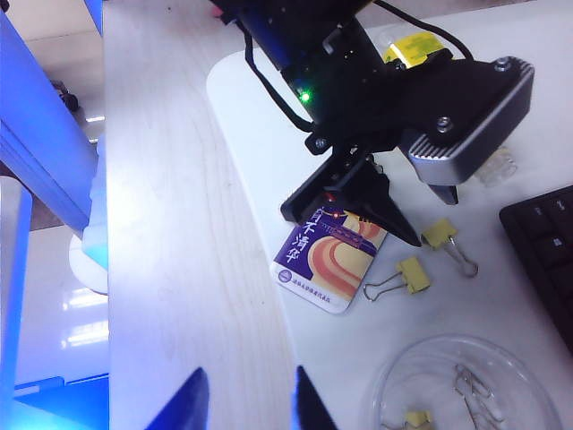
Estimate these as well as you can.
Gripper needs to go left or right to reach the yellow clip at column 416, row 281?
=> Right, no doubt.
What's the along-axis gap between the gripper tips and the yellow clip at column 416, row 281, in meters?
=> 0.180 meters ahead.
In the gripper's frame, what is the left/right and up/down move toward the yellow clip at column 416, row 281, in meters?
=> The gripper should go 0.101 meters right and 0.127 meters down.
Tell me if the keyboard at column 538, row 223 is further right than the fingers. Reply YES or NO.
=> YES
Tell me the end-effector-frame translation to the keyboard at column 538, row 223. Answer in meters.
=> Using the gripper's own axes, the move from the fingertips to the keyboard at column 538, row 223 is 0.198 meters right, 0.093 meters down and 0.212 meters forward.
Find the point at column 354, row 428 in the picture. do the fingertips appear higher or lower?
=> The fingertips are higher in the picture.
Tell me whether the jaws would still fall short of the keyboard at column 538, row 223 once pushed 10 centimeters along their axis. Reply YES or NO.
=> YES
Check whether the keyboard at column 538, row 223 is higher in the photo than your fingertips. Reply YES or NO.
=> YES.
